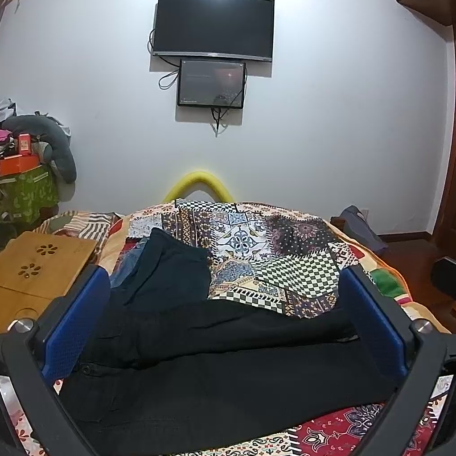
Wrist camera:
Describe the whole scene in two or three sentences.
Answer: A bed with a colorful patchwork cover stands in a room with pale walls, with dark clothing laid across it. Two dark screens are mounted one above the other on the wall, with cables hanging from them. A curved yellow object rises behind the bed, and a brown item with flower-like cutouts and a pile of belongings are on the left.
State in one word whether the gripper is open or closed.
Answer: Open
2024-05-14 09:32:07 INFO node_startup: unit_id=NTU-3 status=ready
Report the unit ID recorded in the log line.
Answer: NTU-3
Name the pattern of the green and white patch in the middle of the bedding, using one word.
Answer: Checkered
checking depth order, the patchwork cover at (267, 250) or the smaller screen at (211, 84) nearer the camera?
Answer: The patchwork cover is the nearer one.
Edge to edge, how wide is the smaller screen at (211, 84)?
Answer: About 0.41 m across.
